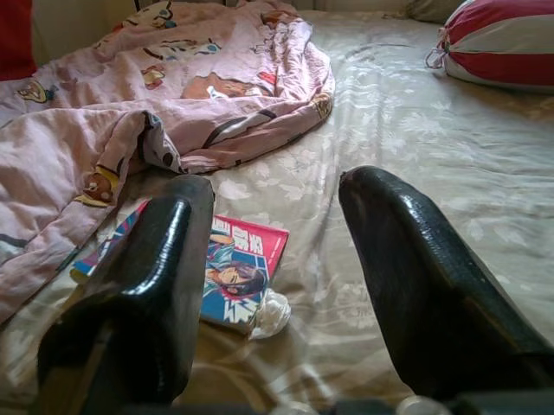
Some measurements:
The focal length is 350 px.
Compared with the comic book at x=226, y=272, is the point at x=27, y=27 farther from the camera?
yes
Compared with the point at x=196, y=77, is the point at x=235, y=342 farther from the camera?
no
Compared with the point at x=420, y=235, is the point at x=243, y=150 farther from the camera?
yes
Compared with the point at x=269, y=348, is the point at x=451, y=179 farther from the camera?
yes
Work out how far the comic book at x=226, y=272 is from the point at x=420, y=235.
approximately 34.1 cm
